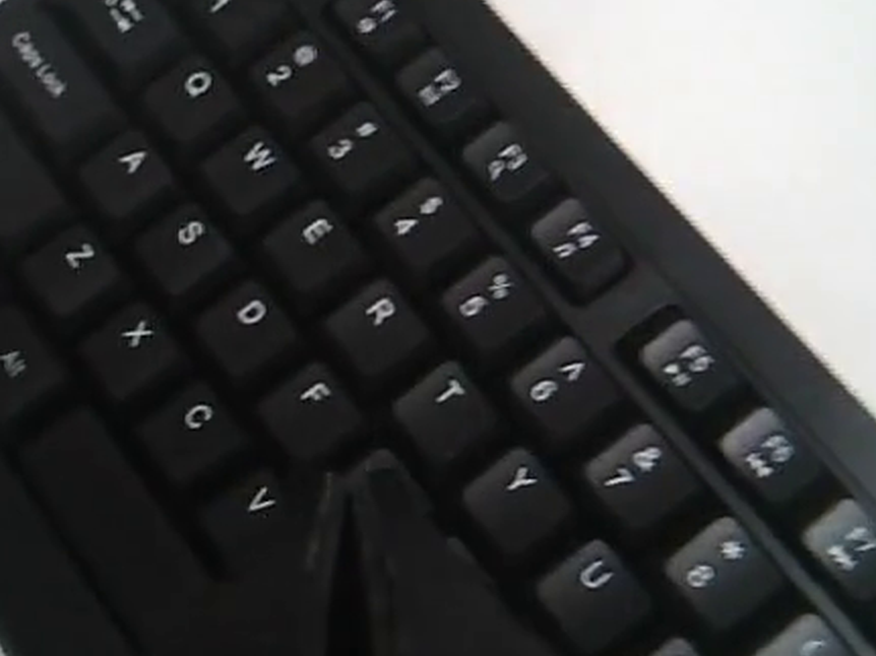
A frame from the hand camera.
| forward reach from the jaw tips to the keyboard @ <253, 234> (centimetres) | 7.8 |
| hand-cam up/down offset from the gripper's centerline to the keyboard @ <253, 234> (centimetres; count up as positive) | +2.3 |
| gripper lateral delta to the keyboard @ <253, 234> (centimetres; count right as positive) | -1.5 |
